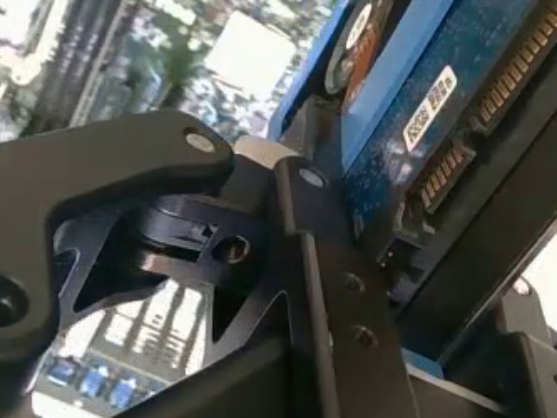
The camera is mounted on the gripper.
Query: Point (x=89, y=258) and point (x=454, y=276): distance in mm?
Result: 54 mm.
Query: Find the distance between point (x=32, y=49) and the camera. Measure in mm.
Result: 461 mm.
Query: Which is nearer to the camera, would you say: point (x=546, y=400) or point (x=480, y=351)?
Result: Point (x=546, y=400).
Query: From point (x=281, y=256), how far is point (x=32, y=49) in mm?
Result: 415 mm.
